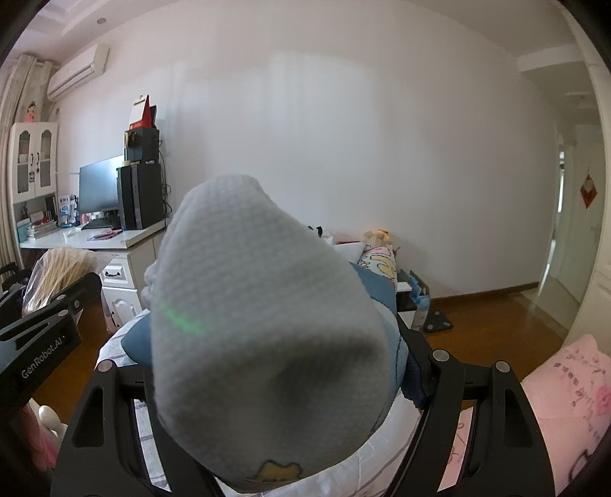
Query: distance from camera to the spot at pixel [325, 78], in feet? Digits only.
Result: 4.0
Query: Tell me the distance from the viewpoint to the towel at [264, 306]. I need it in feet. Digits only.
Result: 0.2
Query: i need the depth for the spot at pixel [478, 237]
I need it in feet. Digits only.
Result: 5.2
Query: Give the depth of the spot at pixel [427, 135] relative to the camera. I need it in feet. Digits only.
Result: 4.4
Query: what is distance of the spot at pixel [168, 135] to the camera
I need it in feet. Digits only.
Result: 4.2
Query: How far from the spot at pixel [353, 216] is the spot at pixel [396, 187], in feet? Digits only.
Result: 1.2
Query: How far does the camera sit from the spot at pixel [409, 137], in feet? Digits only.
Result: 4.4
